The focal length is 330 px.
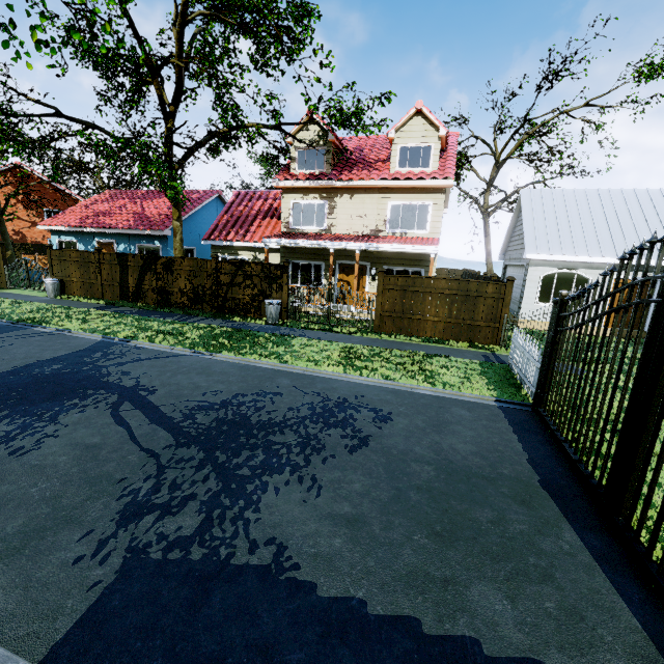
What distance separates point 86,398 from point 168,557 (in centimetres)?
461

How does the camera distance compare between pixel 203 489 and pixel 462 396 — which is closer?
pixel 203 489

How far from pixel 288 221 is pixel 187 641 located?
16.8 m

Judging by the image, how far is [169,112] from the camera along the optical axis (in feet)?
48.2

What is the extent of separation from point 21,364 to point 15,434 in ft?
12.9

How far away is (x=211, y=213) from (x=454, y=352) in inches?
807

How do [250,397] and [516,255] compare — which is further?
[516,255]

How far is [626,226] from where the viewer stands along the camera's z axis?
47.0 ft

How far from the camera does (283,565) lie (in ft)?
10.7

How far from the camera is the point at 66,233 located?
22797 mm

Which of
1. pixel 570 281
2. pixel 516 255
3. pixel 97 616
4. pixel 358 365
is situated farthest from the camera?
pixel 516 255

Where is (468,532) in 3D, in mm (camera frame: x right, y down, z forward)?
(1564, 2302, 3807)

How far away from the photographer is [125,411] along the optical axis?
6.10 m

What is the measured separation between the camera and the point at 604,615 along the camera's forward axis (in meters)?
2.98

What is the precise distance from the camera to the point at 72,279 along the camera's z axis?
1714 centimetres

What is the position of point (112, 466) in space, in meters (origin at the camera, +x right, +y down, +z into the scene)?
(-3.03, 1.86, 4.59)

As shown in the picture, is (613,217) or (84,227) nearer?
(613,217)

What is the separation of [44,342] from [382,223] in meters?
13.7

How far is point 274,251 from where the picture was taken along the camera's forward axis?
739 inches

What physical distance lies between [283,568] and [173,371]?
6172 mm

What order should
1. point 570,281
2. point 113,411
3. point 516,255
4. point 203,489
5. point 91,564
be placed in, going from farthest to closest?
point 516,255, point 570,281, point 113,411, point 203,489, point 91,564

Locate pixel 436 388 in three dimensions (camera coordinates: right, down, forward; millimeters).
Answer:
(2530, 1372, 8055)

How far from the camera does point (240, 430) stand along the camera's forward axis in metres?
5.70
